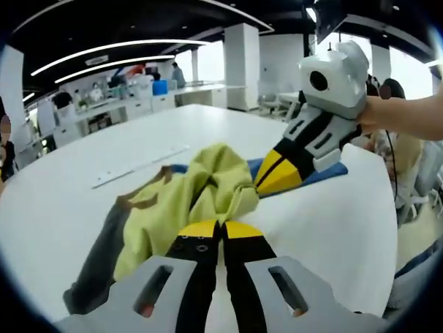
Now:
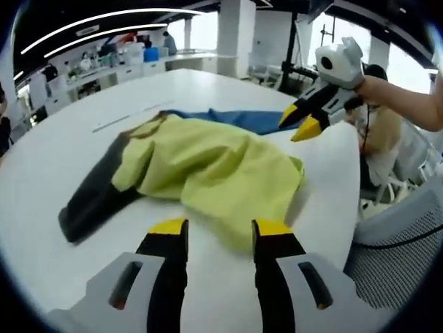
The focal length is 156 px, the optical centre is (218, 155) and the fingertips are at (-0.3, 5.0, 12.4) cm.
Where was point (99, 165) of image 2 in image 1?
[98, 246]
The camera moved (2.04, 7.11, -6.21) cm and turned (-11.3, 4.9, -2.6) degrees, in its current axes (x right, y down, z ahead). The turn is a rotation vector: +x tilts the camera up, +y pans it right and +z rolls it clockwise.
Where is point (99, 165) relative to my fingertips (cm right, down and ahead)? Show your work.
Same point in image 1: (98, 246)
Lens distortion: too large to triangulate
Estimated depth ~ 20.8 cm
Right of the camera ~ -20.4 cm
Down from the camera ~ 1.8 cm
Offset = (right, down, depth) - fingertips = (-20.4, 1.8, 20.8) - (-0.3, 5.0, 12.4) = (-20.1, -3.2, 8.4) cm
Would the fingertips close on that exact spot? no
